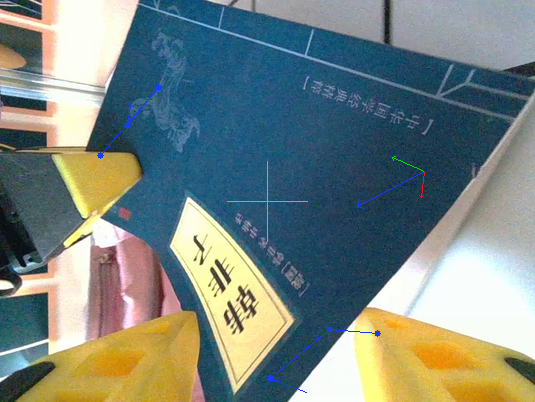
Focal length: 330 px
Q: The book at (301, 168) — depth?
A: I'd estimate 0.119 m.
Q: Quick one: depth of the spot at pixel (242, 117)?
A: Looks like 0.139 m.
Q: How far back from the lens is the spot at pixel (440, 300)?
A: Its depth is about 0.113 m.
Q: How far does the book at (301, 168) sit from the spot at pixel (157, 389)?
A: approx 0.082 m
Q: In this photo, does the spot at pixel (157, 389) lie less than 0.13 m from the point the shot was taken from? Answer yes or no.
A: Yes.
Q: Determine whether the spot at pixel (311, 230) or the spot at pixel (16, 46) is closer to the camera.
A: It's the spot at pixel (311, 230).
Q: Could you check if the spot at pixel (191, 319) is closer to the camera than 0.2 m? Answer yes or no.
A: Yes.
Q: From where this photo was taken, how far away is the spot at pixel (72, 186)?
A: I'd say 0.163 m.
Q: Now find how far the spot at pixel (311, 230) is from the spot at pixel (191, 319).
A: I get 0.050 m.
